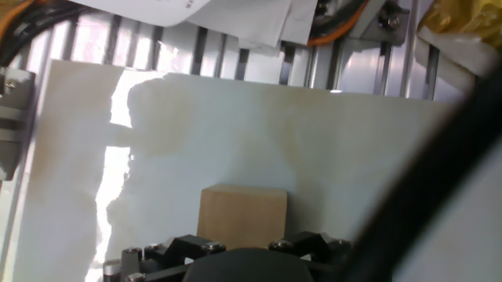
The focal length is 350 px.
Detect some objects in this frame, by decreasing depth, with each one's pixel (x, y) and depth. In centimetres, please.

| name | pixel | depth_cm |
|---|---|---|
| metal bracket | [16, 86] | 31.4 |
| white paper sheet | [255, 47] | 30.8 |
| white paper sheet | [260, 21] | 29.1 |
| metal bracket | [380, 20] | 29.1 |
| white paper sheet | [297, 25] | 28.6 |
| wooden block | [234, 216] | 23.9 |

